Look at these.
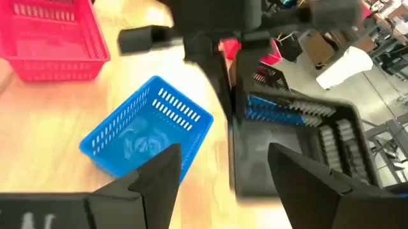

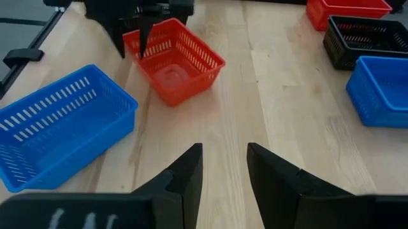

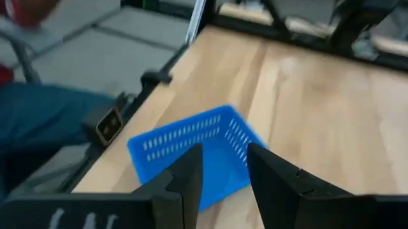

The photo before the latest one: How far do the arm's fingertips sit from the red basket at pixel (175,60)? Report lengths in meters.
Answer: about 0.317m
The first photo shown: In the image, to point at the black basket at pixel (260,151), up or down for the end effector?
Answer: down
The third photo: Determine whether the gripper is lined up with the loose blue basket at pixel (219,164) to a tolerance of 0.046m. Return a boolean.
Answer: false
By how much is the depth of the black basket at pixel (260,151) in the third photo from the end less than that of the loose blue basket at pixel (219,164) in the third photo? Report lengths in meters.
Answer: 0.061m
